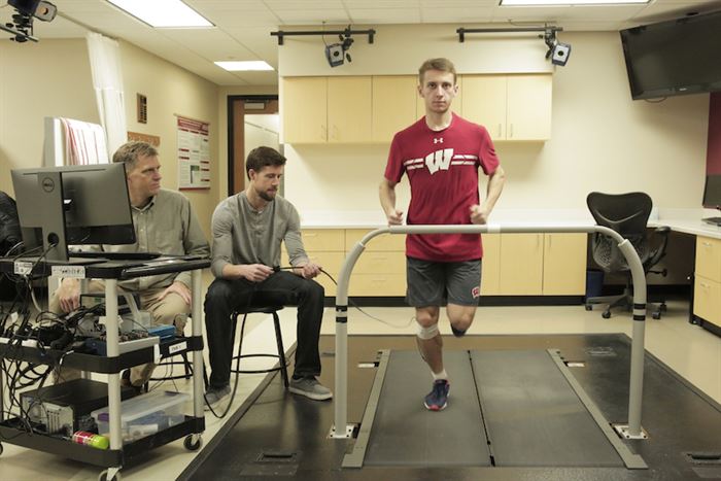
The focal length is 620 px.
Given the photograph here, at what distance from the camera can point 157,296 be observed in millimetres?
2979

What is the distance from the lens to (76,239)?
2.48 m

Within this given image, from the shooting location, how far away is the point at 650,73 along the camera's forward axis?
5.51 metres

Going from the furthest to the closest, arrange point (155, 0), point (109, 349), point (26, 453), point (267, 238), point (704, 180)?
point (704, 180)
point (155, 0)
point (267, 238)
point (26, 453)
point (109, 349)

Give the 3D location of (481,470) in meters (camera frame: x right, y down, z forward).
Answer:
(0.44, 0.83, 2.26)

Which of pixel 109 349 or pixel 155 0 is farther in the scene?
pixel 155 0

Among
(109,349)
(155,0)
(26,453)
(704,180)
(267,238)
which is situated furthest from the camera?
(704,180)

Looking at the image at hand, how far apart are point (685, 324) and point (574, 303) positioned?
103 centimetres

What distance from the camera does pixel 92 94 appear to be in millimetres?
5949

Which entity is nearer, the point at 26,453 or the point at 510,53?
the point at 26,453

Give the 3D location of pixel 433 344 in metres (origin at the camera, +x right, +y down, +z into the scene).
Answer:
(0.33, 0.47, 2.82)

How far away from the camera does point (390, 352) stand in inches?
154

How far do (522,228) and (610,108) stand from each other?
398cm

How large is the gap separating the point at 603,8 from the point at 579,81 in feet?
2.85

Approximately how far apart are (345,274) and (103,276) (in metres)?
0.90

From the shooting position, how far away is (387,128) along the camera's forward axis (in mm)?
5750

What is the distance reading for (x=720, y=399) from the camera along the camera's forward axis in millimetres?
3154

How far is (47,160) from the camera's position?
464 cm

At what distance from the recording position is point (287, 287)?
309cm

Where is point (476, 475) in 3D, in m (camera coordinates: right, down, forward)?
(0.41, 0.84, 2.22)

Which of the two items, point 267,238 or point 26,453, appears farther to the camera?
point 267,238

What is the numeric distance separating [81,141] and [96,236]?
2828 millimetres

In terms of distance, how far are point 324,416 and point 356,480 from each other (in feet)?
2.16
